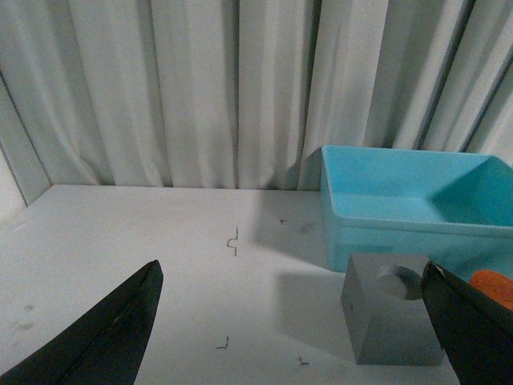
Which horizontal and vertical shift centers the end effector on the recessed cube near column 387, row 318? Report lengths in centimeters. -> 11.6 right / 18.2 down
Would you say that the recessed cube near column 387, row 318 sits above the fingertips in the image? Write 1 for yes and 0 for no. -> 0
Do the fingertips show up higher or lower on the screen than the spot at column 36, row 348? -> higher
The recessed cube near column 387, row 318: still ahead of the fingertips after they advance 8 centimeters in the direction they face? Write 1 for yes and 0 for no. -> 1
